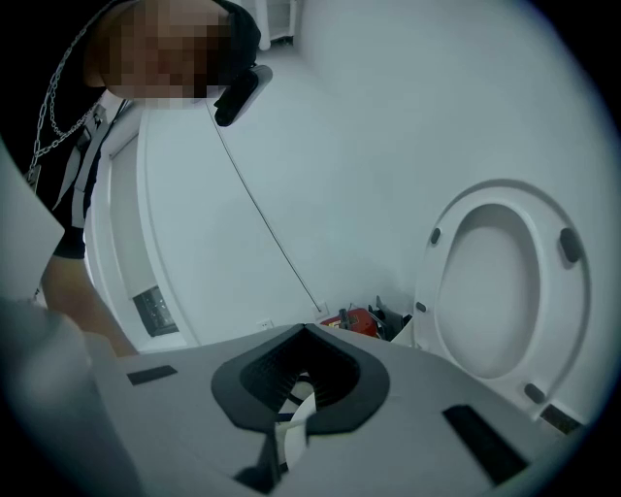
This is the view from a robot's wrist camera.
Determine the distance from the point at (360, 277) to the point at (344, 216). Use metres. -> Around 0.353 m.
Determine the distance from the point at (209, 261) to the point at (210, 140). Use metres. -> Around 0.774 m.
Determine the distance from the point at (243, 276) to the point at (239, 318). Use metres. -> Around 0.259 m.
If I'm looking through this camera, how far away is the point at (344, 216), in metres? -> I'd estimate 0.788 m.
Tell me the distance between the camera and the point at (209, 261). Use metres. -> Close to 0.735 m.
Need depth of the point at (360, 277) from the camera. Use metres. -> Looks like 0.814 m.
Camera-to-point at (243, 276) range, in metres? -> 0.756 m, roughly.
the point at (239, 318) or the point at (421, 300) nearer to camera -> Going with the point at (421, 300).
